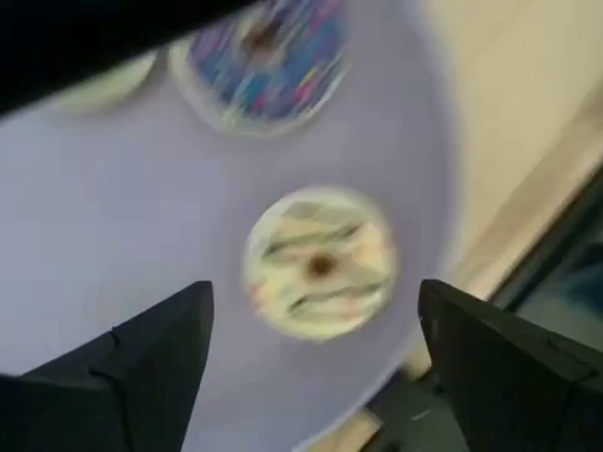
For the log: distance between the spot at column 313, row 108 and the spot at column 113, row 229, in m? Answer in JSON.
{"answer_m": 0.079}

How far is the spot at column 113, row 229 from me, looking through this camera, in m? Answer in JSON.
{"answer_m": 0.138}

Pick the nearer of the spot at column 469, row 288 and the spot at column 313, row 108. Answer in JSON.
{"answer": "spot at column 313, row 108"}

